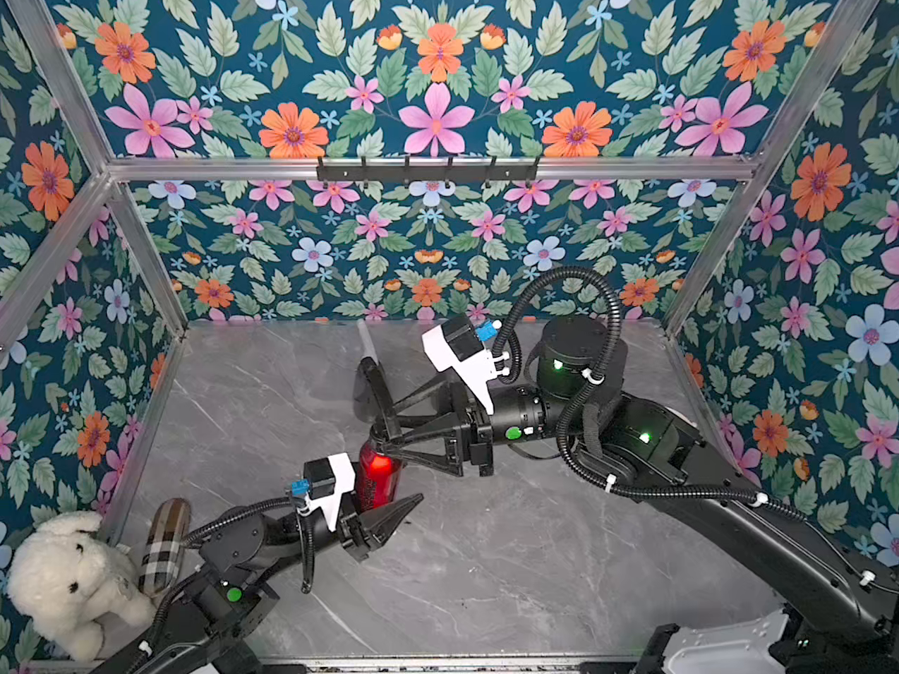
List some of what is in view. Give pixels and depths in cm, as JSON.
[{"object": "black hook rail", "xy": [493, 173], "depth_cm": 93.9}, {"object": "plaid cylinder pouch", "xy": [162, 556], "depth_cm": 84.8}, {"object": "white plush dog", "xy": [66, 581], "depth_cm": 67.8}]
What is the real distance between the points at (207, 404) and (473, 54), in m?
0.822
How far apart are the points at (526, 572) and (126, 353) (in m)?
0.891
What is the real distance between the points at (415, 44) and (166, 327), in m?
0.830
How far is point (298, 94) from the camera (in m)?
0.856
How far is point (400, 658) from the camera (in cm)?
79.7
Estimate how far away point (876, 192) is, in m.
0.743
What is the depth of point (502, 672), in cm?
78.2
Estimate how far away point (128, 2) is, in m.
0.758
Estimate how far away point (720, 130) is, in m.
0.910
